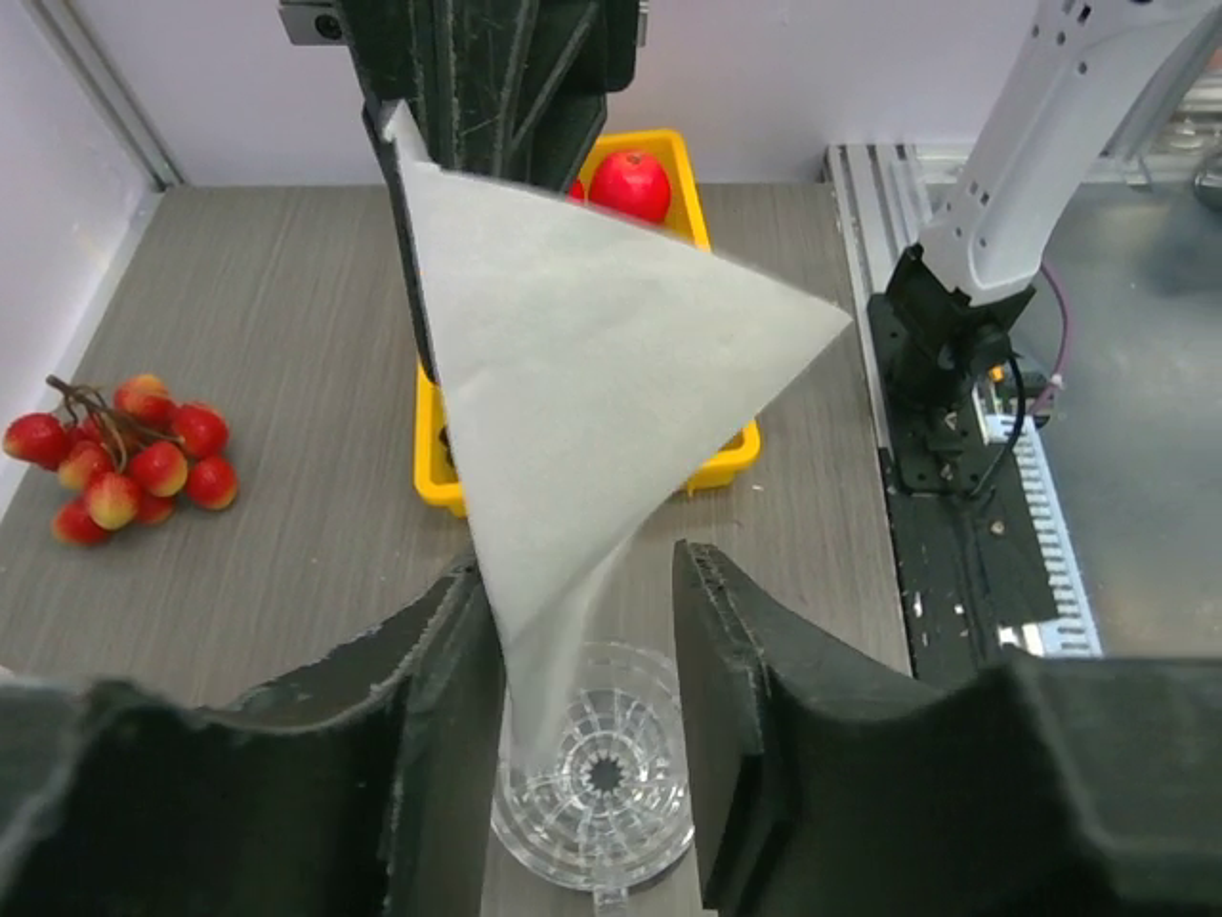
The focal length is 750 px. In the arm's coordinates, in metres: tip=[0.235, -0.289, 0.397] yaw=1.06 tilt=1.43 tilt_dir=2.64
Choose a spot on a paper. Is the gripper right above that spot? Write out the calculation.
Paper: at (604, 352)
Going straight down, the gripper lands at: (595, 554)
Offset right in the picture ≈ 0.006 m
Offset up in the picture ≈ 0.008 m
Picture right, in the arm's axes = (cos(yaw), sin(yaw)) = (cos(1.06), sin(1.06)) = (0.489, 0.872)
Picture up, in the arm's axes = (-sin(yaw), cos(yaw)) = (-0.872, 0.489)
Move = offset right × picture right + offset up × picture up = 0.006 × (0.489, 0.872) + 0.008 × (-0.872, 0.489) = (-0.004, 0.009) m
Target = tip + move = (0.235, -0.289) + (-0.004, 0.009) = (0.231, -0.280) m
Length of the move = √((-0.004)² + 0.009²) = 0.010 m
Lined up (within 0.02 m)? 0.010 < 0.02, so yes
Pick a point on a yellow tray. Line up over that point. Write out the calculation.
Yellow tray: at (440, 488)
Going straight down, the gripper lands at: (595, 554)
Offset right in the picture ≈ -0.139 m
Offset up in the picture ≈ 0.199 m
Picture right, in the arm's axes = (cos(yaw), sin(yaw)) = (cos(1.06), sin(1.06)) = (0.489, 0.872)
Picture up, in the arm's axes = (-sin(yaw), cos(yaw)) = (-0.872, 0.489)
Move = offset right × picture right + offset up × picture up = -0.139 × (0.489, 0.872) + 0.199 × (-0.872, 0.489) = (-0.241, -0.024) m
Target = tip + move = (0.235, -0.289) + (-0.241, -0.024) = (-0.006, -0.313) m
Length of the move = √((-0.241)² + (-0.024)²) = 0.242 m
Lined up already (within 0.02 m)? 0.242 ≥ 0.02, so no
